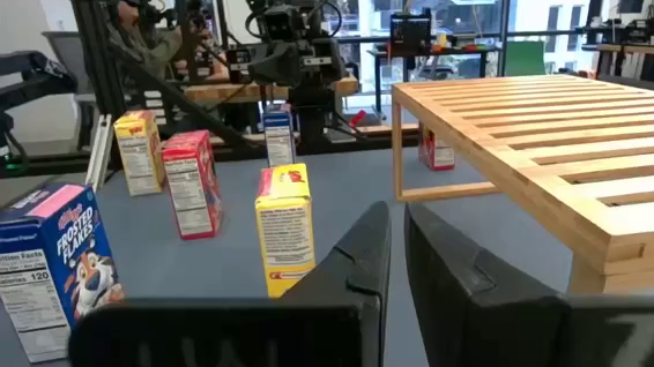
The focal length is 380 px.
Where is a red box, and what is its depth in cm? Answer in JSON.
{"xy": [186, 149], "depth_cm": 43.5}
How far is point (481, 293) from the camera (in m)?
0.059
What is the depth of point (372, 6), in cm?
384.6
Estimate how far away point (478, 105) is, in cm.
35.9
